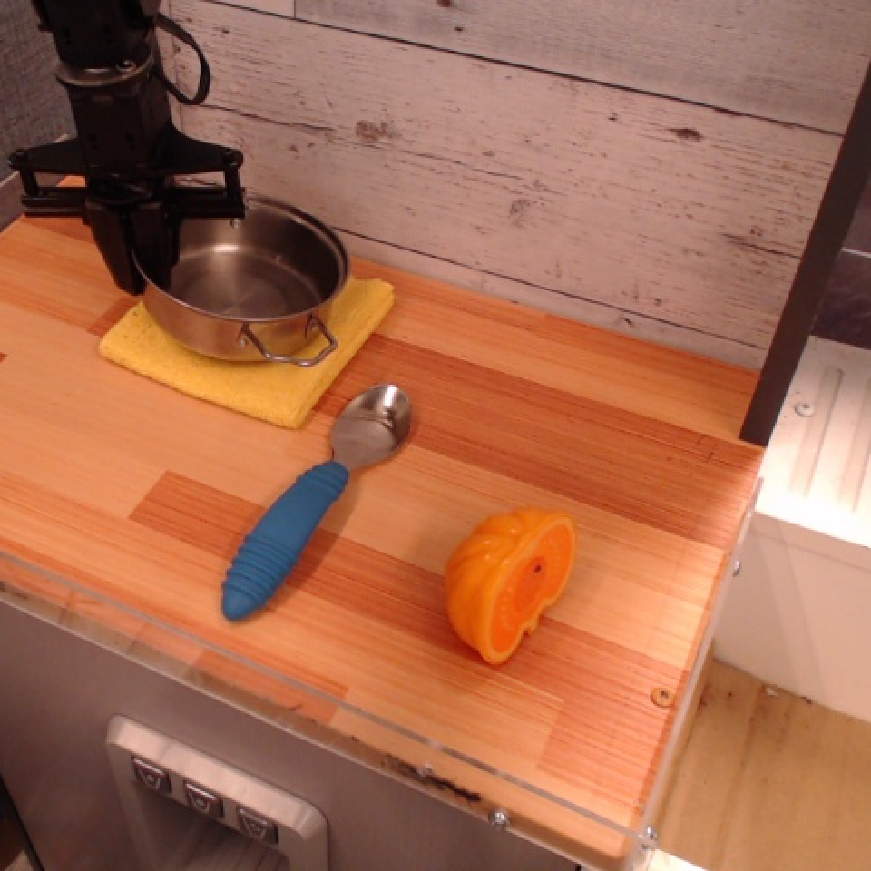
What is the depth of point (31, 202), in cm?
49.5
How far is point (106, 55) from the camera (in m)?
0.43
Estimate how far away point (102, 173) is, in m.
0.47
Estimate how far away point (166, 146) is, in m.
0.48
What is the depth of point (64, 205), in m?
0.49
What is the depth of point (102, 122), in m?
0.46
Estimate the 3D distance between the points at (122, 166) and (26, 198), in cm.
5.4
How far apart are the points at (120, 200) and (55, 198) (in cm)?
3.0
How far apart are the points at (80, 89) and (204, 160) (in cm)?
6.0
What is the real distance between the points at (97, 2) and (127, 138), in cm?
5.7
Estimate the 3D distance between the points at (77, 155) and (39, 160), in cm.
1.7
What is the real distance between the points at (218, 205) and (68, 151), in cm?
7.0
